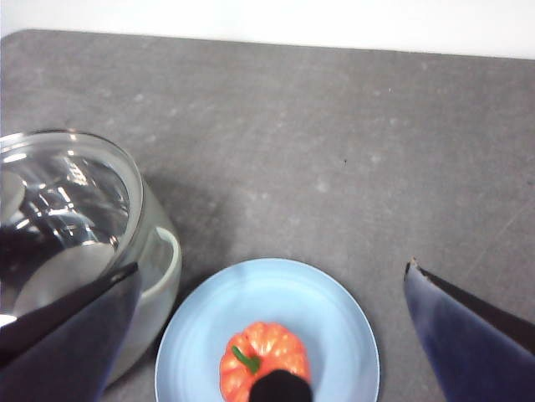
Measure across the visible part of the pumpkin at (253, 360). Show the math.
Physical size ≈ 7.1 cm
Endpoints: (220, 372), (302, 344)
Apparent size = √((302 - 220)² + (372 - 344)²) = 87 px
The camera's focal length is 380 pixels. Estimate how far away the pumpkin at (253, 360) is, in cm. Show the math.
Depth = focal length × physical size / apparent size = 380 × 7.1 / 87 = 31.0 cm
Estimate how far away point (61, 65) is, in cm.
72.8
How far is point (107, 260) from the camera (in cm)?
43.3
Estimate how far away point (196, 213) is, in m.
0.478
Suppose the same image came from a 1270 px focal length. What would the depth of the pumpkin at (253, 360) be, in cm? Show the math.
Depth = focal length × physical size / apparent size = 1270 × 7.1 / 87 = 103.6 cm
